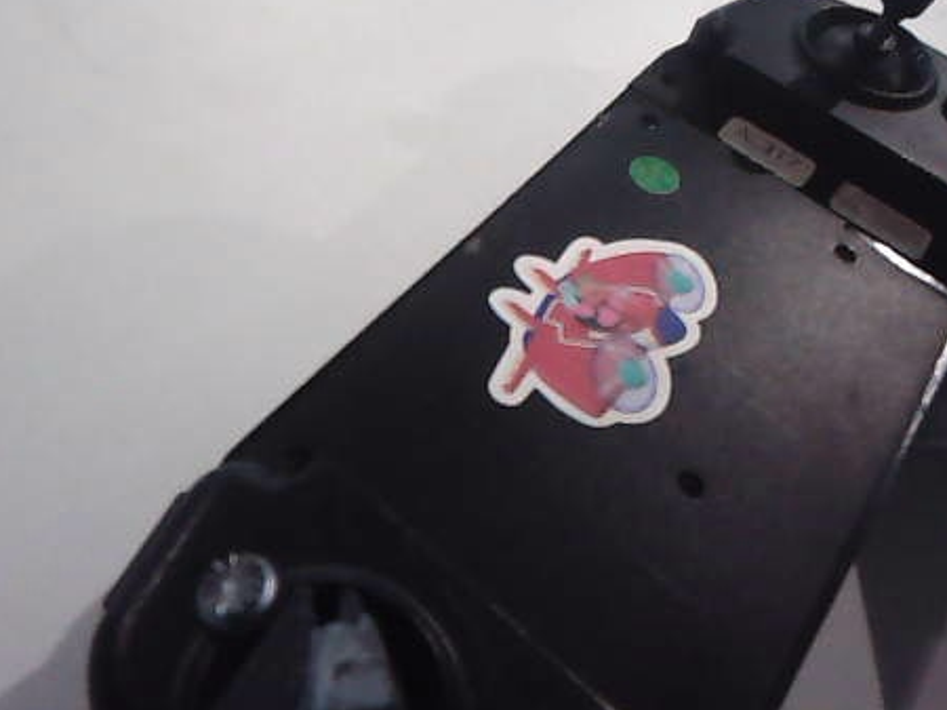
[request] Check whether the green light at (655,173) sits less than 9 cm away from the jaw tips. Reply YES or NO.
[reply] NO
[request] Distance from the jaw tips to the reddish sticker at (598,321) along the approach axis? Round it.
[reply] approx. 3 in
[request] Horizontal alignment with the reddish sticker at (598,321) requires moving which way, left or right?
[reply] right
